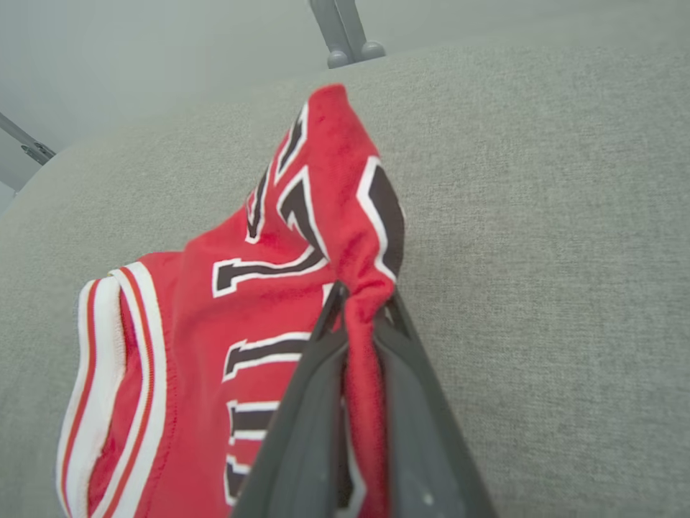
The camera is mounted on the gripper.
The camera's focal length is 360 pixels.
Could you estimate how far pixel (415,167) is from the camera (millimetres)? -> 231
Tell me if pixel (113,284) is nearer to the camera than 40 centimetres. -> Yes.
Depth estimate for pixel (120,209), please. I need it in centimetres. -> 34.0
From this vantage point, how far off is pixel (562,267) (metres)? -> 0.165
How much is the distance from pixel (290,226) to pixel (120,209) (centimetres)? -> 30.9
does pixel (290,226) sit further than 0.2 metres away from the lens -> No.
